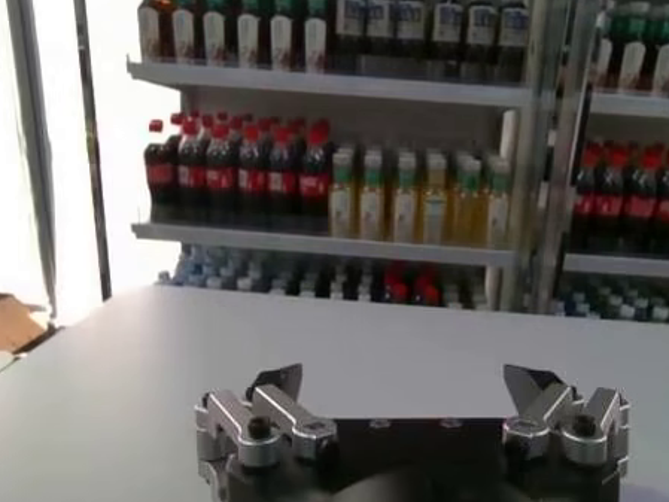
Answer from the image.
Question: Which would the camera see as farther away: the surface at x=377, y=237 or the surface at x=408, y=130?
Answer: surface at x=408, y=130

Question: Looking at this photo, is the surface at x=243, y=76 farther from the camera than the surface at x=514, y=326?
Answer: yes

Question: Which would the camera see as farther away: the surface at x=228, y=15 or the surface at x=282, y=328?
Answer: surface at x=228, y=15

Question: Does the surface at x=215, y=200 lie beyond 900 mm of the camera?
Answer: yes

